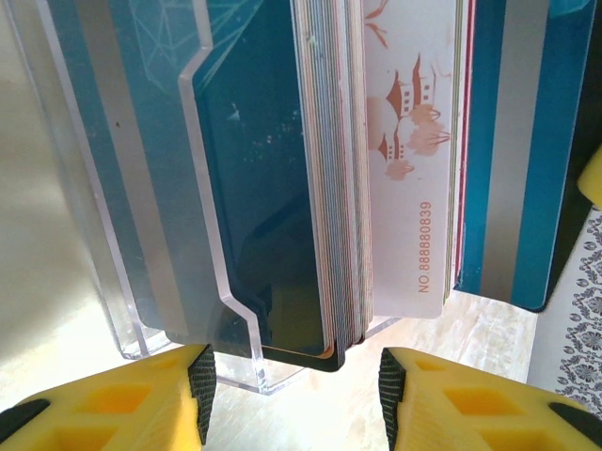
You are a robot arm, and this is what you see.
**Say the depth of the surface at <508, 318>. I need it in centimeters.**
44.3 centimeters

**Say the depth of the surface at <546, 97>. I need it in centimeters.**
8.8 centimeters

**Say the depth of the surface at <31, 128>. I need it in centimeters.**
8.6 centimeters

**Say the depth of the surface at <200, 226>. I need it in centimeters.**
7.9 centimeters

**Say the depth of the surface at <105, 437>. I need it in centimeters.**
5.7 centimeters

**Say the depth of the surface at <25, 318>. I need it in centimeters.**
9.2 centimeters

